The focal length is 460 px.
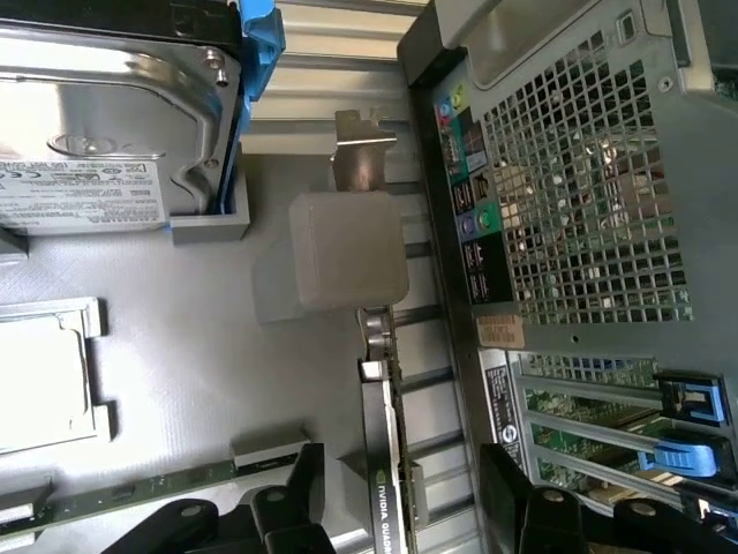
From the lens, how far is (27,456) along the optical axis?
7.41 inches

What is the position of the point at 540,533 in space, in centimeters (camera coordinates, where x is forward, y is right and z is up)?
(8.2, 3.1, -4.6)

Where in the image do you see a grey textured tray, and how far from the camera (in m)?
[173, 312], 0.219 m

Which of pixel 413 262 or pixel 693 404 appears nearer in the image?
pixel 693 404

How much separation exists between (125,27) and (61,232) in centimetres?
14.5

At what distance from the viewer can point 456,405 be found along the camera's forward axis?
27.6 centimetres

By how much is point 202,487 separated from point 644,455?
7.04 inches

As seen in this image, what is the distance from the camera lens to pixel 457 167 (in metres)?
0.263

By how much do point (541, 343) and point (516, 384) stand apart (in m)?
0.063

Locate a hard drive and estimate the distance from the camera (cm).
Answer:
[103, 114], 10.3 cm

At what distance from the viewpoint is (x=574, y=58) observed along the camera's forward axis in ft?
0.593

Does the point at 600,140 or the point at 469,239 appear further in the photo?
the point at 469,239

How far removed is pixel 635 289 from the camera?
6.71 inches

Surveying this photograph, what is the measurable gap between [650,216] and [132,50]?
16.6 centimetres

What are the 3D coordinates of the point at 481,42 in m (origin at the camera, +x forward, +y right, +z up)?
(0.233, 0.059, 0.124)

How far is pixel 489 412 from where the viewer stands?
0.879 feet

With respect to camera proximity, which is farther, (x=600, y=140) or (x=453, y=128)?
(x=453, y=128)

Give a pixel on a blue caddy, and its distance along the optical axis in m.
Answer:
(261, 35), 0.088 m

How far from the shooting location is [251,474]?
0.205 metres

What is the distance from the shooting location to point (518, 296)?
0.233 m

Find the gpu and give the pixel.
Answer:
(384, 509)
